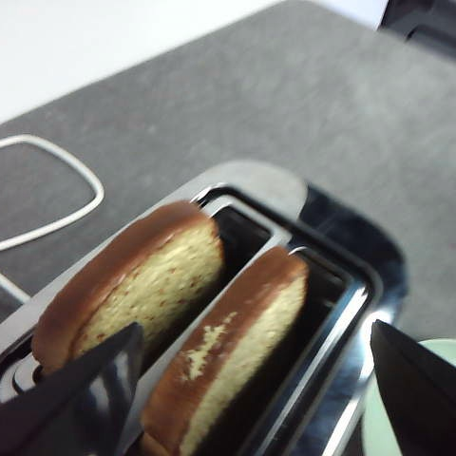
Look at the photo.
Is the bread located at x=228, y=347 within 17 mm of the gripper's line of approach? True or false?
false
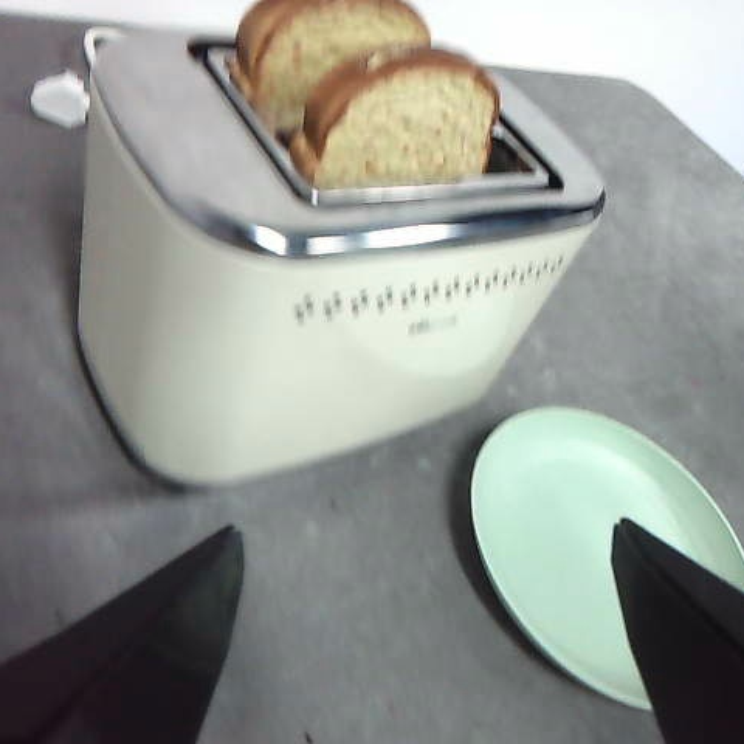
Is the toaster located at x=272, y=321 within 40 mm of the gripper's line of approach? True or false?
false
